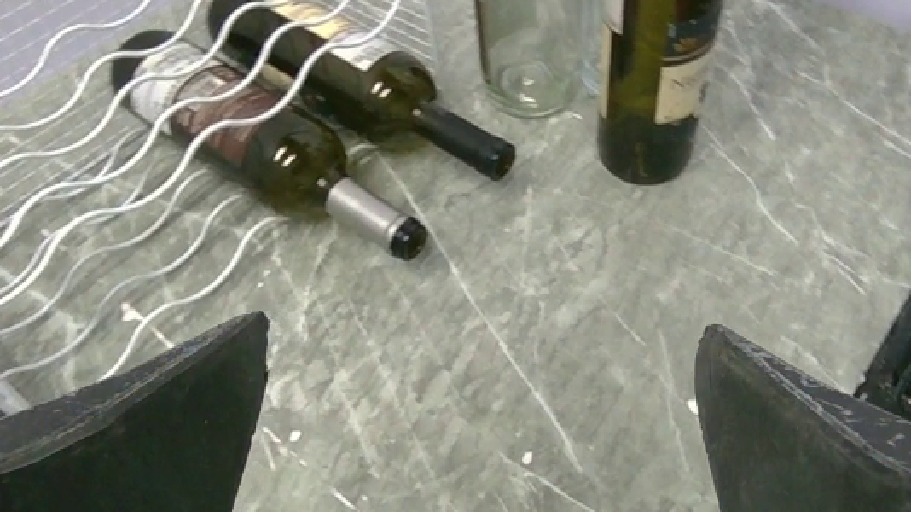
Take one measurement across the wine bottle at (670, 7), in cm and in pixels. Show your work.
Real span ≈ 6.9 cm
Opposite edges: (604, 1), (718, 13)
Span in pixels = √((718 − 604)² + (13 − 1)²) = 115 px
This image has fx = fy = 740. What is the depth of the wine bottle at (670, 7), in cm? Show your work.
Depth = focal length × real span / span in pixels = 740 × 6.9 / 115 = 44.4 cm
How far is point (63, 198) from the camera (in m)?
0.577
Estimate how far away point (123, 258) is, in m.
0.539
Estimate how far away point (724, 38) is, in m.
0.658
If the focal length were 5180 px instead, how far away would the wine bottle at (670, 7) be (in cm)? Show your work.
Depth = focal length × real span / span in pixels = 5180 × 6.9 / 115 = 310.8 cm
